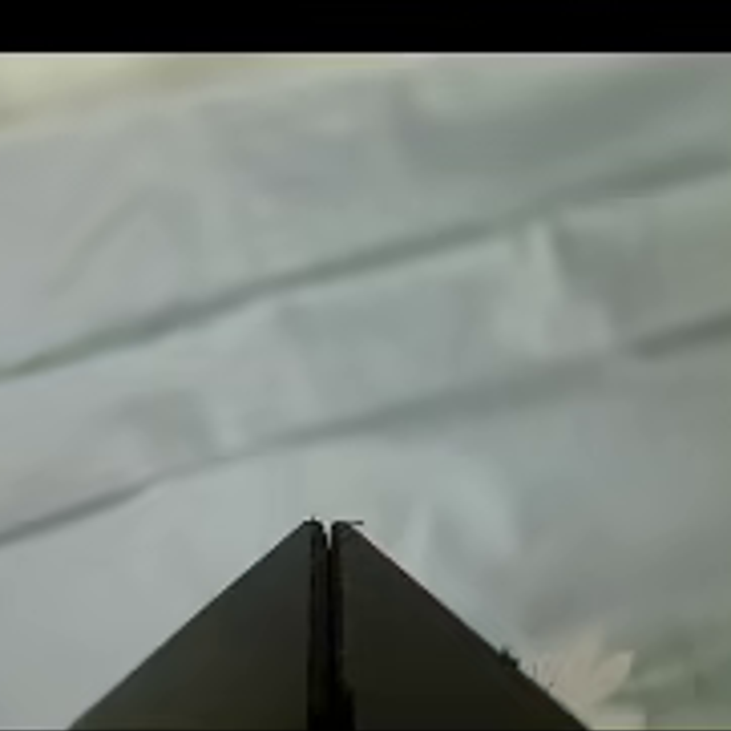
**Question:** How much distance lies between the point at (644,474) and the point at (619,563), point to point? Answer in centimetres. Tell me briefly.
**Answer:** Around 3.7 cm, point to point.

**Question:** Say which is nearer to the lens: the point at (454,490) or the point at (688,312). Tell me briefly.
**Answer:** the point at (454,490)

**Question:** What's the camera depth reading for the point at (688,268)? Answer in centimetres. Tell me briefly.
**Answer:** About 40.6 cm.

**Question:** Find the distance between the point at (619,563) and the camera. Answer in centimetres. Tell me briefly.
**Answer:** Somewhere near 37.5 cm.

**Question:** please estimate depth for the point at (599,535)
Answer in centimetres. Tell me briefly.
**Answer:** It's about 37.1 cm away.

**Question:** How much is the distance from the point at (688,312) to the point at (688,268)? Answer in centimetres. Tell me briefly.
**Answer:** Around 1.8 cm, point to point.

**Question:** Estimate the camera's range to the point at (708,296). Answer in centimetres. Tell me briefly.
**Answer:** 41.1 cm.

